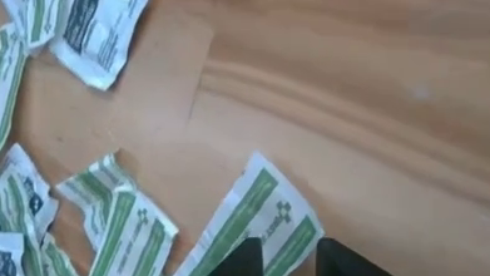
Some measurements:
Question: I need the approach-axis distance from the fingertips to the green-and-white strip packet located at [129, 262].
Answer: 33mm

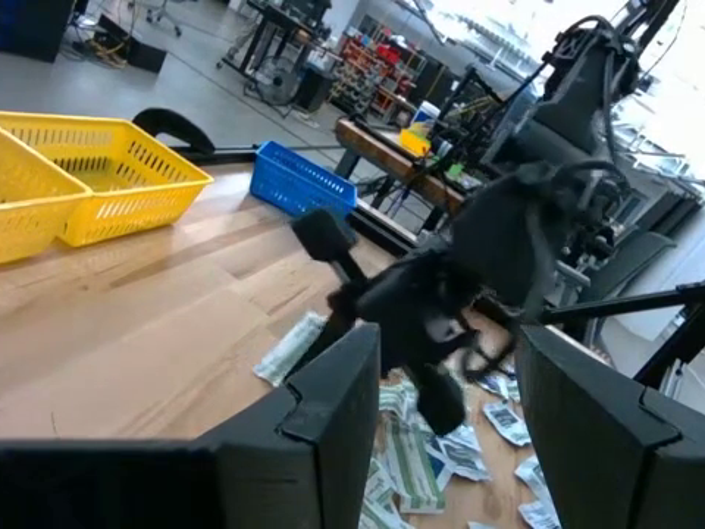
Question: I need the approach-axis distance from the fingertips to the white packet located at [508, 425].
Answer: 312mm

